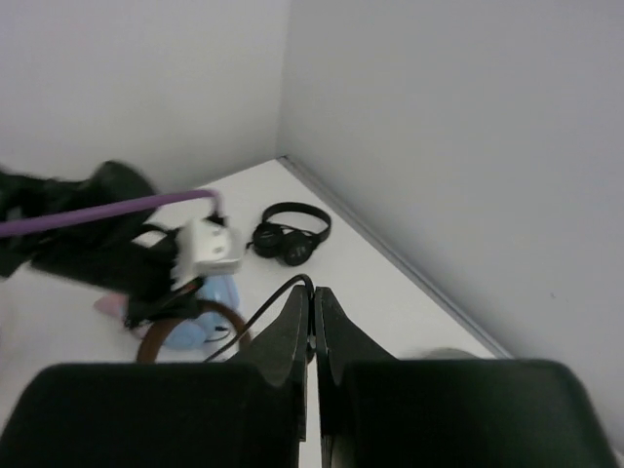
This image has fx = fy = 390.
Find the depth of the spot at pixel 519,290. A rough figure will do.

The spot at pixel 519,290 lies at roughly 26 in from the camera.

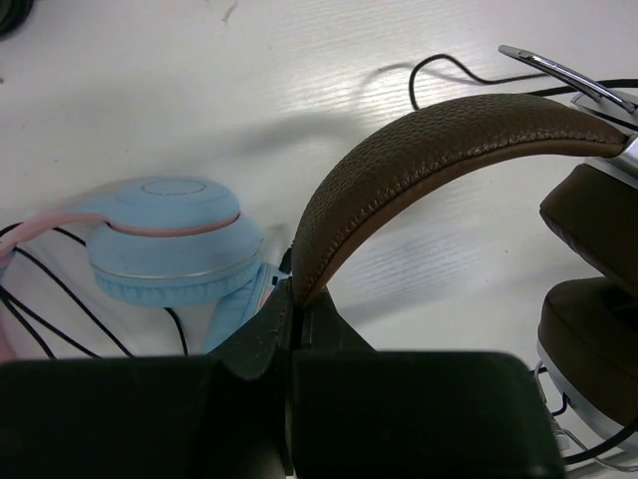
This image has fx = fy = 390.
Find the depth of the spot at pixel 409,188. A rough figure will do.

The spot at pixel 409,188 lies at roughly 4 in from the camera.

